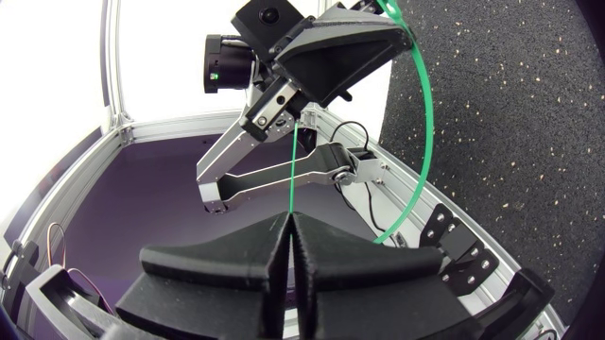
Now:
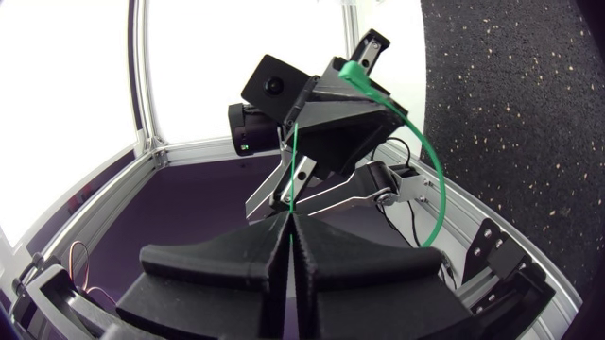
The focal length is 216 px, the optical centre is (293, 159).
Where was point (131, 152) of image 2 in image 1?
[98, 129]
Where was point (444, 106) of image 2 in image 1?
[406, 96]
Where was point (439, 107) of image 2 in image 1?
[400, 96]
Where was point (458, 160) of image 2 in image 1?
[415, 147]
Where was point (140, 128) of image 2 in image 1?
[107, 105]
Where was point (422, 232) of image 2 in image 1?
[379, 213]
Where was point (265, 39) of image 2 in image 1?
hidden
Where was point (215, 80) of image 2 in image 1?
[183, 57]
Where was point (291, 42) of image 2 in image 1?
hidden
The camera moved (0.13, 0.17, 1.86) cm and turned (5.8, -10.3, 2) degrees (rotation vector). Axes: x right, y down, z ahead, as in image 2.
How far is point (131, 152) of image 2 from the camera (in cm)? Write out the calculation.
Same point in image 1: (98, 129)
Lens distortion: too large to triangulate
Depth by eye ≈ 58.6 cm
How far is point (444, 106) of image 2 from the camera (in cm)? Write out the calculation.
Same point in image 1: (406, 96)
Lens distortion: too large to triangulate
Depth by eye ≈ 32.4 cm
